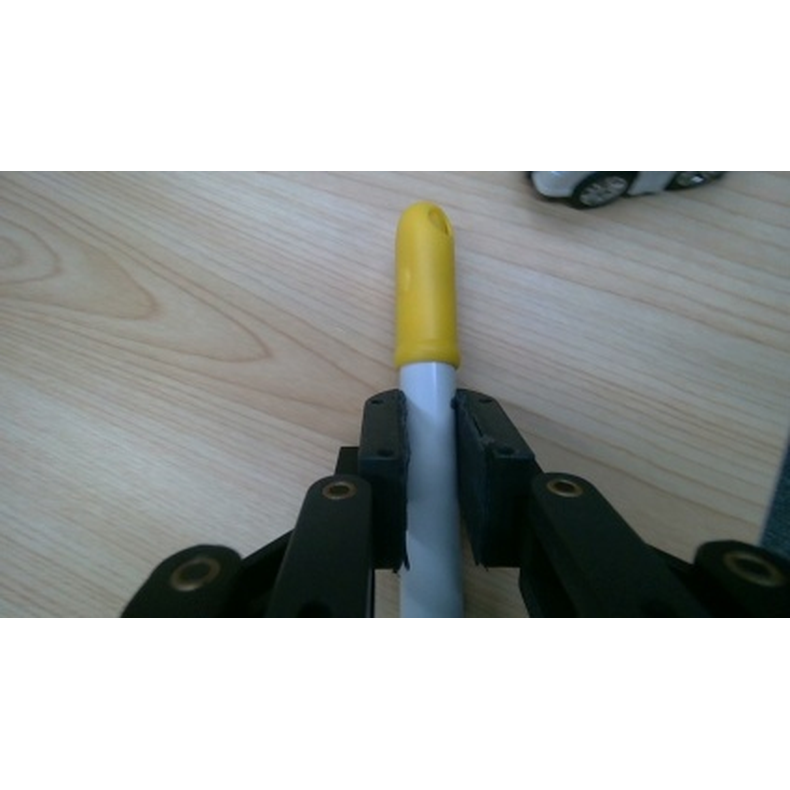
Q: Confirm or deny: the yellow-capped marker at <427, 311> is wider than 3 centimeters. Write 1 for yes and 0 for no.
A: 0
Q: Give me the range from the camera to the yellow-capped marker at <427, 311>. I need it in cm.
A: 8.9
